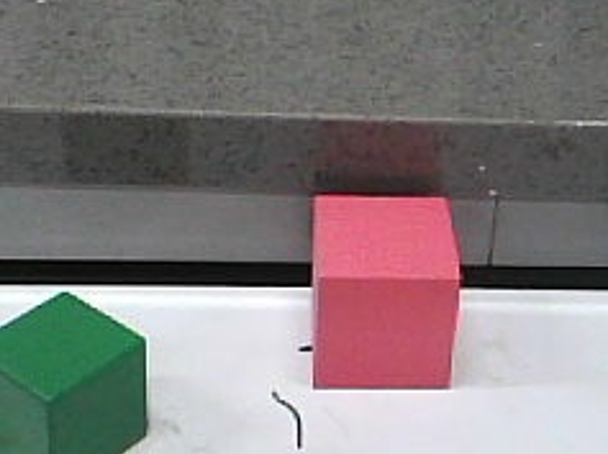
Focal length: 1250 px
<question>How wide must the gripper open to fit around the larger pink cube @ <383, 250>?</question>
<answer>2 inches</answer>
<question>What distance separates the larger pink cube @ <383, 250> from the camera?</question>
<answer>21 inches</answer>
